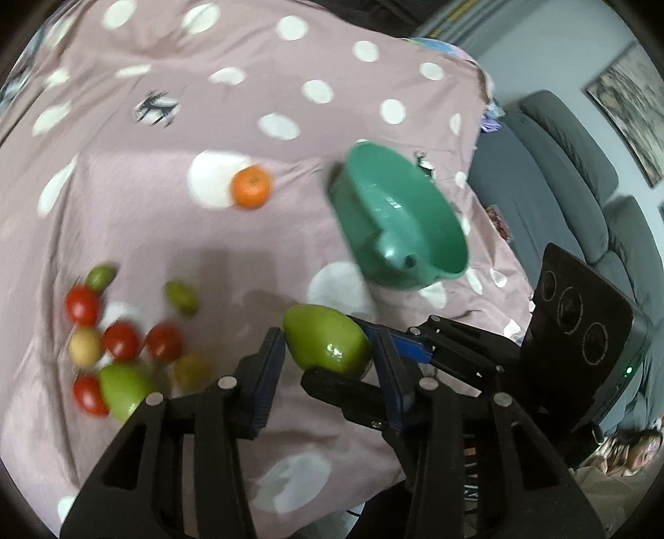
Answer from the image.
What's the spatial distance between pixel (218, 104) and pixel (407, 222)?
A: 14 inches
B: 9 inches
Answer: A
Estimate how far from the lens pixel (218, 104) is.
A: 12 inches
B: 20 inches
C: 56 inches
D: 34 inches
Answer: A
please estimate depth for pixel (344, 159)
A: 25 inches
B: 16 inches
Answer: B
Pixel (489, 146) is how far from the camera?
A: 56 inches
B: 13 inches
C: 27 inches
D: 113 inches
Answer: C
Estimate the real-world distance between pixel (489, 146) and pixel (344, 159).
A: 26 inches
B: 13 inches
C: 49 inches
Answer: A
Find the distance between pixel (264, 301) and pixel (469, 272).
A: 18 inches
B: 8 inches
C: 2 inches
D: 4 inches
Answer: A
